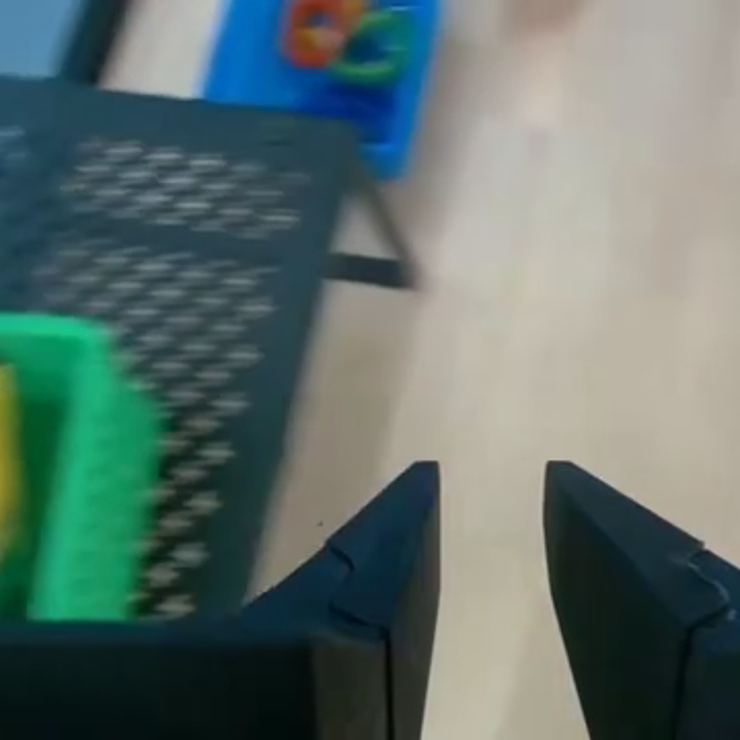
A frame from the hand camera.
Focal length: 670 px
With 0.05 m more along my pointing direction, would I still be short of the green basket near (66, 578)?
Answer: No.
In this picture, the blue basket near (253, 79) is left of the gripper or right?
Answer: Left.
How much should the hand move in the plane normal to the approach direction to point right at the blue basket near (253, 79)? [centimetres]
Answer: Left: 10.9 cm, then up: 8.6 cm.
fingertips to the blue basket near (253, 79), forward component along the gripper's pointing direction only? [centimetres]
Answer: About 31.2 cm.
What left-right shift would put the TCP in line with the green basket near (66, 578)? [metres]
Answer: Left: 0.097 m.
